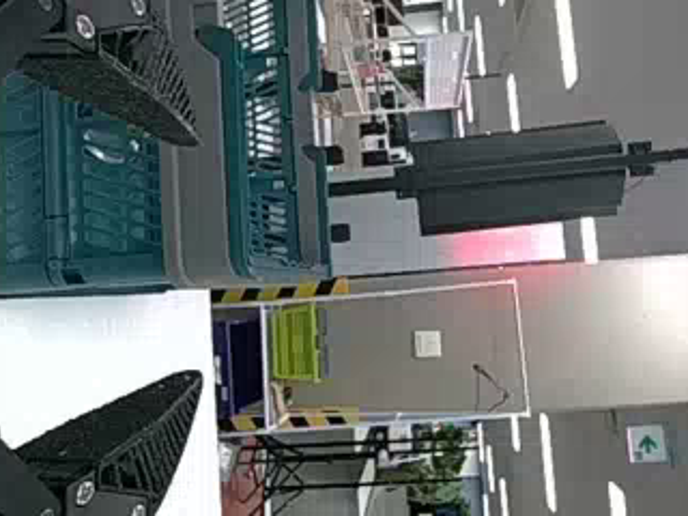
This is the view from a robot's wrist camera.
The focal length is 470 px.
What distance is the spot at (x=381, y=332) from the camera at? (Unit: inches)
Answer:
89.4 inches
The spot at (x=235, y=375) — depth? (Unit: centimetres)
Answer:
215.1 centimetres
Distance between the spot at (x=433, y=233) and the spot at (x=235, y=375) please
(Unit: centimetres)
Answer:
112.5 centimetres
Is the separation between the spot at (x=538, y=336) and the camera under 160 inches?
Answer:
yes
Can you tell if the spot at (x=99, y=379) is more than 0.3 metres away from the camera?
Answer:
yes
